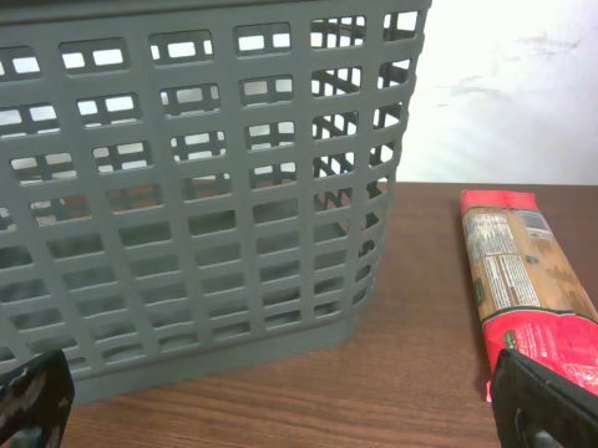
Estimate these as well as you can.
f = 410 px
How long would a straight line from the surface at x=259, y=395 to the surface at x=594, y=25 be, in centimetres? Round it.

approx 56 cm

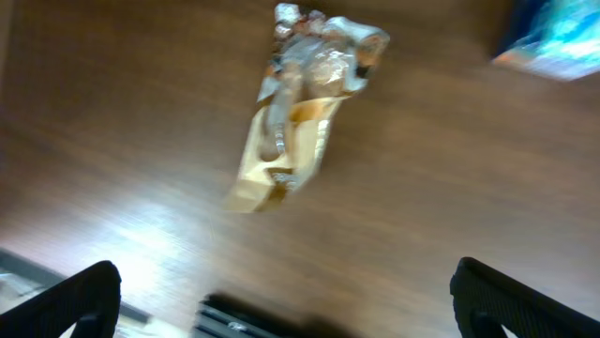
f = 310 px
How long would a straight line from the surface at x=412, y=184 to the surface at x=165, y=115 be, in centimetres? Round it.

approx 29 cm

